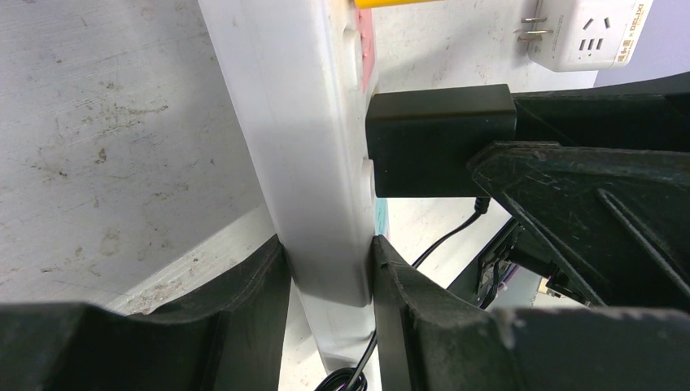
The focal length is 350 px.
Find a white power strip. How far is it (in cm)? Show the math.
Position in the image: (583, 36)
Edges: (521, 35), (639, 35)
Span in the image = 639 - 521 = 118 px
Real span ≈ 9.5 cm
Depth = focal length × real span / span in the image = 350 × 9.5 / 118 = 28.2 cm
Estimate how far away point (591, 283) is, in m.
0.121
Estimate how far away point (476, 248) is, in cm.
42.8
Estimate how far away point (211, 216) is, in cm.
15.1
